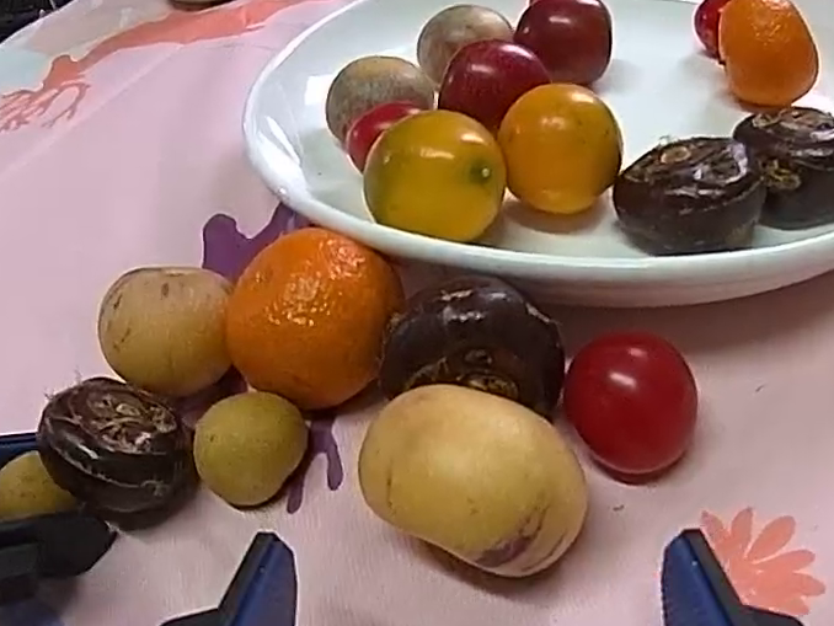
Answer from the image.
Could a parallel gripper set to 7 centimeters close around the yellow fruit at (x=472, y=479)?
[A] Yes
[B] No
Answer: A
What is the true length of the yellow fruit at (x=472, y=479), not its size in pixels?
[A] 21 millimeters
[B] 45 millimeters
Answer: B
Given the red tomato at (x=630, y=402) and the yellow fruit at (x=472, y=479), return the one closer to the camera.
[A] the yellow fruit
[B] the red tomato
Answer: A
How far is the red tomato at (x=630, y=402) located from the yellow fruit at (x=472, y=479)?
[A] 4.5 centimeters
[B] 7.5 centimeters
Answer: A
